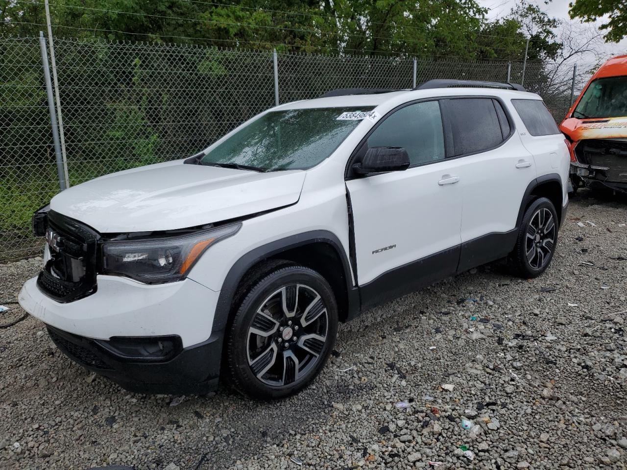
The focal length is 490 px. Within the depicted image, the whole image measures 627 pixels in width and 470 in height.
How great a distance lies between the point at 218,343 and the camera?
2541 millimetres

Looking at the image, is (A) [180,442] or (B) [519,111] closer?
(A) [180,442]

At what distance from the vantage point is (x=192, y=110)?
703 cm

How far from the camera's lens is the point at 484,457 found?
246 centimetres

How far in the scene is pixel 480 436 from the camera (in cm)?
261

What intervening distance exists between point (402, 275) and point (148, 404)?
1861 millimetres

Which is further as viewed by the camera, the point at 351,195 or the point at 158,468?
the point at 351,195

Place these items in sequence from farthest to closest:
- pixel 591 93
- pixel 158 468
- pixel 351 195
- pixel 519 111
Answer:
pixel 591 93 > pixel 519 111 > pixel 351 195 > pixel 158 468

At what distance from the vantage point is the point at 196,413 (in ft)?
9.41

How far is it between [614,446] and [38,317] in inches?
123

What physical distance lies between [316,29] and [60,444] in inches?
422

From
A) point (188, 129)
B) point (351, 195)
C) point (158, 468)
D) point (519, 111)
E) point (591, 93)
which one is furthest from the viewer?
point (591, 93)

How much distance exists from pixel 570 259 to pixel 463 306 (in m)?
1.93

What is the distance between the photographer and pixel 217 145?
4129 mm

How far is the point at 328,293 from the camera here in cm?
297

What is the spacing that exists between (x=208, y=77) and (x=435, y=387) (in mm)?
5609

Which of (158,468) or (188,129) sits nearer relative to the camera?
(158,468)

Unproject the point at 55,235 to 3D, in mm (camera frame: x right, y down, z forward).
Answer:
(-1464, 1, 2770)

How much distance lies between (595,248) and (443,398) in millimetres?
3896

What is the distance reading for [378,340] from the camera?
3.67 metres

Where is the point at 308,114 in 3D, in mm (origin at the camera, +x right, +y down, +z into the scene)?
(-36, -937, 3787)

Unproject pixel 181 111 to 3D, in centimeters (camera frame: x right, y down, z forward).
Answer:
(-188, -176, 696)

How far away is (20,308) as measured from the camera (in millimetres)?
4352
